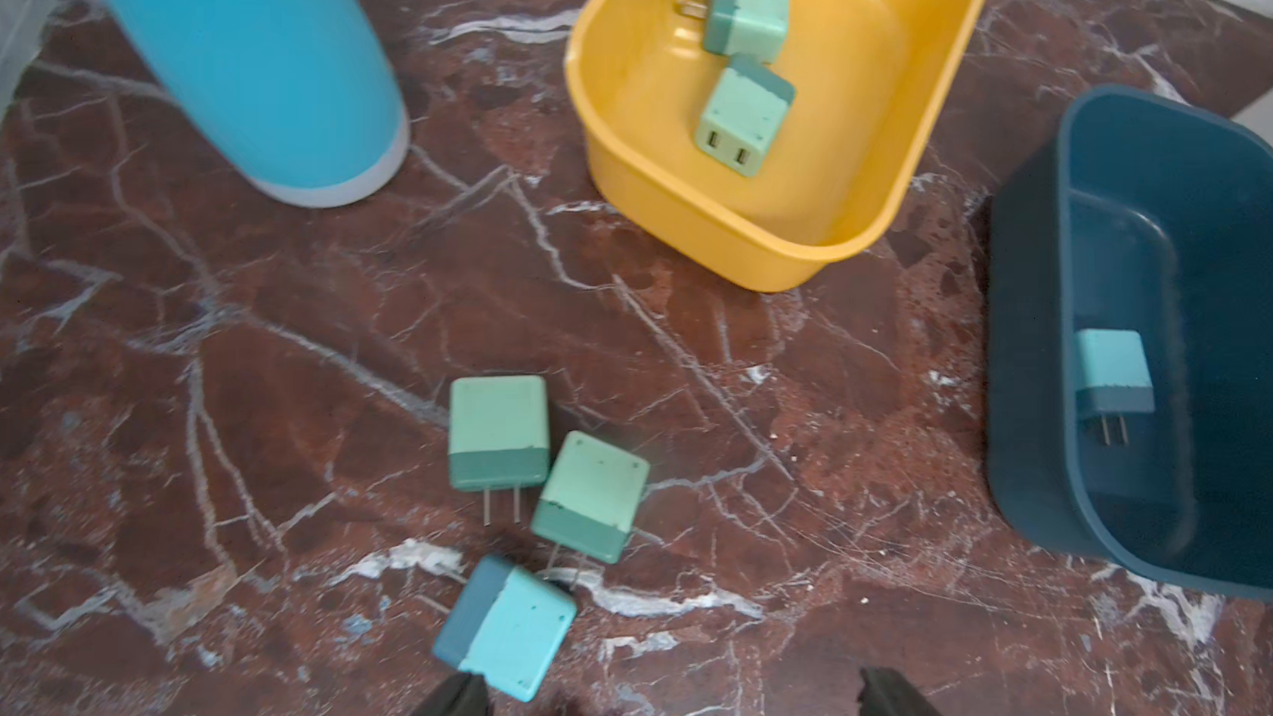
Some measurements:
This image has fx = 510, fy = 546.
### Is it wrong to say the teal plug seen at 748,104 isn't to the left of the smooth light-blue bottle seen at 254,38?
no

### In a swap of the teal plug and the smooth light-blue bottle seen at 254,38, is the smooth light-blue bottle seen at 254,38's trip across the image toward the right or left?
right

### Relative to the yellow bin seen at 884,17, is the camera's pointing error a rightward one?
no

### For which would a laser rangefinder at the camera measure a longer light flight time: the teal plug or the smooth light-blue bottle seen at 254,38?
the teal plug

